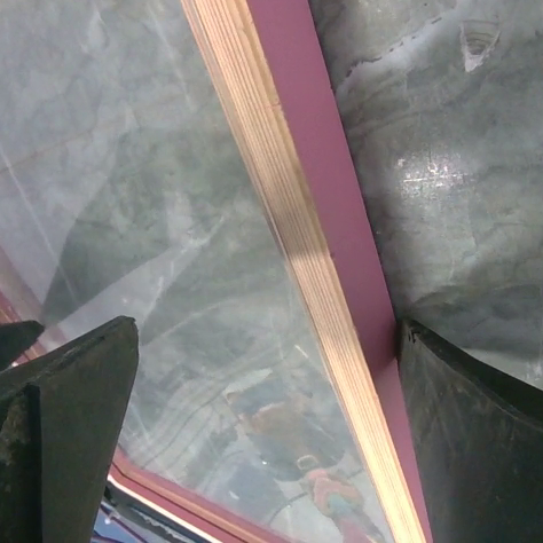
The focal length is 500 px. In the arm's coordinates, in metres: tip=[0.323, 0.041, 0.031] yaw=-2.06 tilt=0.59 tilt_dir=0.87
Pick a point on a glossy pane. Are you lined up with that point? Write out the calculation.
Glossy pane: at (37, 99)
Spot straight below the gripper: (304, 282)
Error right in the image ≈ -0.113 m
Error up in the image ≈ 0.036 m
Image right, in the arm's axes = (cos(yaw), sin(yaw)) = (cos(-2.06), sin(-2.06)) = (-0.470, -0.883)
Image up, in the arm's axes = (-sin(yaw), cos(yaw)) = (0.883, -0.470)
Move = error right × image right + error up × image up = -0.113 × (-0.470, -0.883) + 0.036 × (0.883, -0.470) = (0.085, 0.083) m
Goal = tip + move = (0.323, 0.041) + (0.085, 0.083) = (0.408, 0.124) m
Length of the move = √(0.085² + 0.083²) = 0.119 m
Lined up (within 0.02 m)? 0.119 ≥ 0.02, so no
